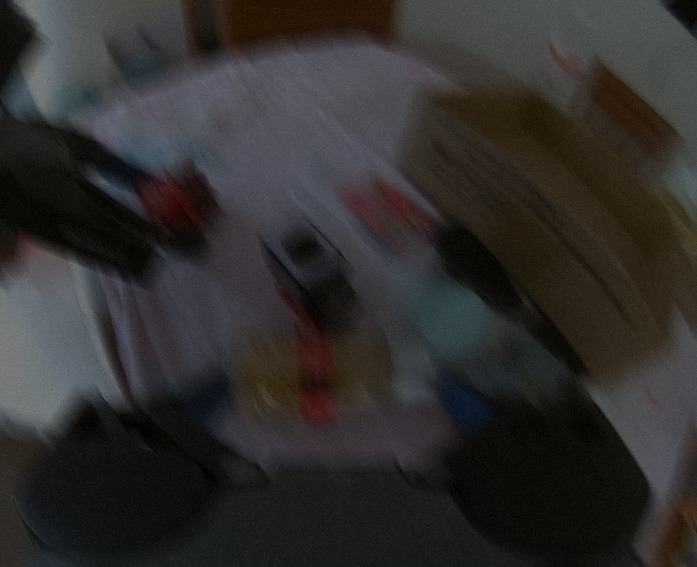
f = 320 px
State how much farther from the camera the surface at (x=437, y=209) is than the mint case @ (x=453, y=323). roughly 3 in
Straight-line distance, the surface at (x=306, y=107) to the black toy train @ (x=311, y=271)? roughly 9 in
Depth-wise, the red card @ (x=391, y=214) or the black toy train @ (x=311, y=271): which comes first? the black toy train
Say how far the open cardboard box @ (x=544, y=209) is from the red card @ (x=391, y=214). roughly 4 in
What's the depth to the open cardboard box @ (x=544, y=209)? roughly 7 in
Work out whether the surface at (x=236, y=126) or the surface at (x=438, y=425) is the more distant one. the surface at (x=236, y=126)
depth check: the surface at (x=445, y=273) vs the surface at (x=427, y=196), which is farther the surface at (x=427, y=196)
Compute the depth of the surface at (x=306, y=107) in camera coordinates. roughly 12 in
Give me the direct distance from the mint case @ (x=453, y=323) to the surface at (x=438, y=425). roughly 2 in
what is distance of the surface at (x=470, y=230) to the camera roughly 8 in
